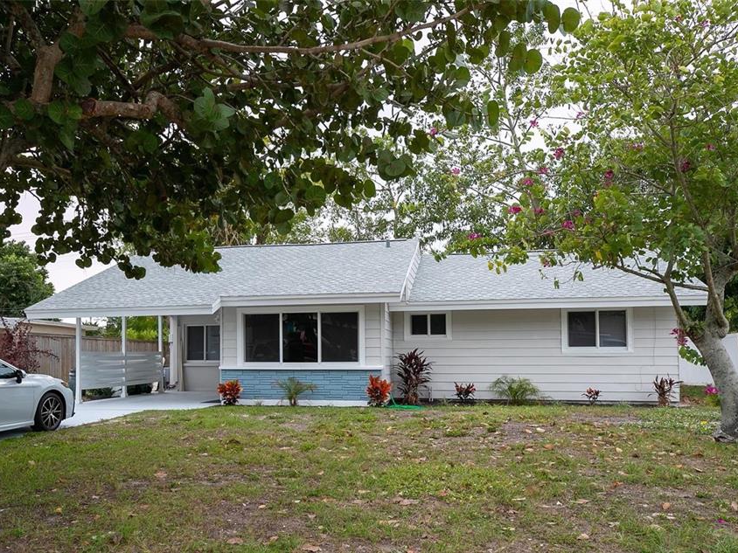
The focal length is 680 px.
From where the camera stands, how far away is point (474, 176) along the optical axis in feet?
35.7

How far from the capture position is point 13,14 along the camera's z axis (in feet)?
13.8

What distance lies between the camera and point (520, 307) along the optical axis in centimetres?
1422

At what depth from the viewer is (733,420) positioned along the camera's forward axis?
8429 mm

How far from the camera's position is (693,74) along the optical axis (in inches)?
295

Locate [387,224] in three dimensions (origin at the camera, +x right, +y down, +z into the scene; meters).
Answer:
(0.80, -2.21, 28.51)

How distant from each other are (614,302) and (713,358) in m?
5.32

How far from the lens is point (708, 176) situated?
7.14 meters

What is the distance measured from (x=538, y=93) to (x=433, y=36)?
5774 millimetres

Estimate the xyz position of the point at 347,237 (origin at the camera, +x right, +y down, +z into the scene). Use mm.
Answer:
(-954, -1761, 30262)

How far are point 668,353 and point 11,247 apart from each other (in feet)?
96.5

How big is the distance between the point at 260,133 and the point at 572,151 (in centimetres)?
488

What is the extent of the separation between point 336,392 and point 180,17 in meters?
11.5

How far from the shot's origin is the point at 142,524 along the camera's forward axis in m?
5.32

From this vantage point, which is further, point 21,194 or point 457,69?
point 21,194

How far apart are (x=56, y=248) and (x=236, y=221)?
2117 mm

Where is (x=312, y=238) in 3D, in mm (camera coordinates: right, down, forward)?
(-2639, -1764, 31733)

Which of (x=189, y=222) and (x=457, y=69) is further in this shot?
(x=189, y=222)

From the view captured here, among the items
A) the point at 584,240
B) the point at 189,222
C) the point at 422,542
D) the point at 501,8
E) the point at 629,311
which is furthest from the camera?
the point at 629,311

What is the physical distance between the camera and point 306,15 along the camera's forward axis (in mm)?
4727

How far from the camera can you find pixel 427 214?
84.4ft

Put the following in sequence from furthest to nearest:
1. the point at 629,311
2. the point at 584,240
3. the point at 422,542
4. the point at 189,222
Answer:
the point at 629,311 > the point at 584,240 > the point at 189,222 > the point at 422,542

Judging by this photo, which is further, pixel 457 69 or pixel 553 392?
pixel 553 392
